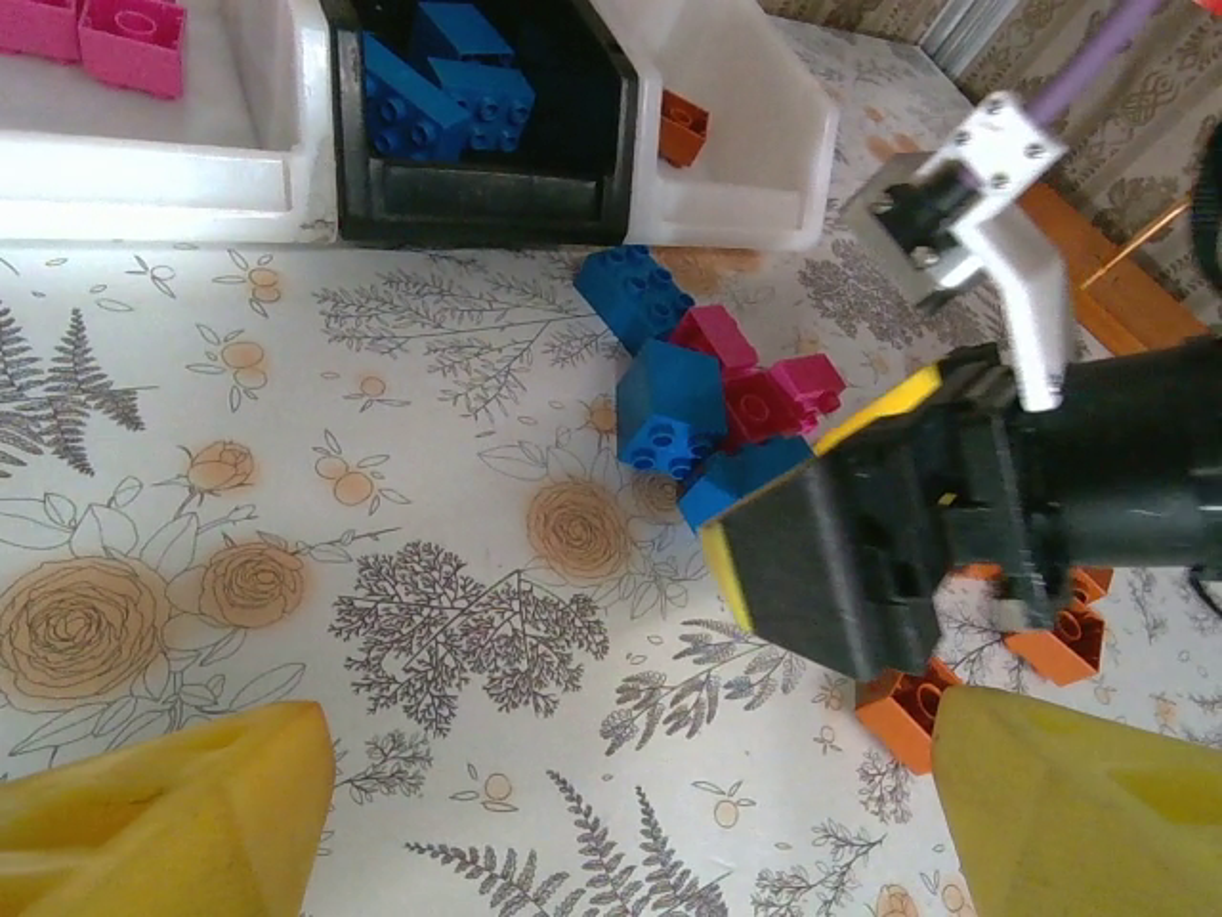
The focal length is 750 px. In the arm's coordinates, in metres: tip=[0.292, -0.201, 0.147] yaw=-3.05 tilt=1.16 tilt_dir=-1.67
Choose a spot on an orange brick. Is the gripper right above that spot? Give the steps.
Orange brick: pixel (898, 705)
Where the gripper would land: (427, 886)
Gap right in the image ~ 0.146 m
Gap up in the image ~ 0.058 m
Image right, in the arm's axes = (cos(yaw), sin(yaw)) = (cos(-3.05), sin(-3.05)) = (-0.996, -0.091)
Image up, in the arm's axes = (-sin(yaw), cos(yaw)) = (0.091, -0.996)
Move = gap right * image right + gap up * image up = 0.146 * (-0.996, -0.091) + 0.058 * (0.091, -0.996) = (-0.140, -0.071) m
Target = tip + move = (0.292, -0.201) + (-0.140, -0.071) = (0.152, -0.272) m
Length of the move = sqrt((-0.140)**2 + (-0.071)**2) = 0.157 m
Lined up (within 0.02 m)? 0.157 >= 0.02, so no
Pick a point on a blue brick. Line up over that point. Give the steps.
Blue brick: pixel (634, 295)
Where the gripper would land: (427, 886)
Gap right in the image ~ 0.049 m
Gap up in the image ~ 0.219 m
Image right, in the arm's axes = (cos(yaw), sin(yaw)) = (cos(-3.05), sin(-3.05)) = (-0.996, -0.091)
Image up, in the arm's axes = (-sin(yaw), cos(yaw)) = (0.091, -0.996)
Move = gap right * image right + gap up * image up = 0.049 * (-0.996, -0.091) + 0.219 * (0.091, -0.996) = (-0.029, -0.223) m
Target = tip + move = (0.292, -0.201) + (-0.029, -0.223) = (0.263, -0.424) m
Length of the move = sqrt((-0.029)**2 + (-0.223)**2) = 0.225 m
Already lined up (within 0.02 m)? 0.225 >= 0.02, so no
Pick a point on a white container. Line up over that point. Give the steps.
White container: pixel (753, 191)
Where the gripper would land: (427, 886)
Gap right in the image ~ 0.100 m
Gap up in the image ~ 0.288 m
Image right, in the arm's axes = (cos(yaw), sin(yaw)) = (cos(-3.05), sin(-3.05)) = (-0.996, -0.091)
Image up, in the arm's axes = (-sin(yaw), cos(yaw)) = (0.091, -0.996)
Move = gap right * image right + gap up * image up = 0.100 * (-0.996, -0.091) + 0.288 * (0.091, -0.996) = (-0.073, -0.296) m
Target = tip + move = (0.292, -0.201) + (-0.073, -0.296) = (0.219, -0.497) m
Length of the move = sqrt((-0.073)**2 + (-0.296)**2) = 0.305 m
Already lined up (within 0.02 m)? 0.305 >= 0.02, so no
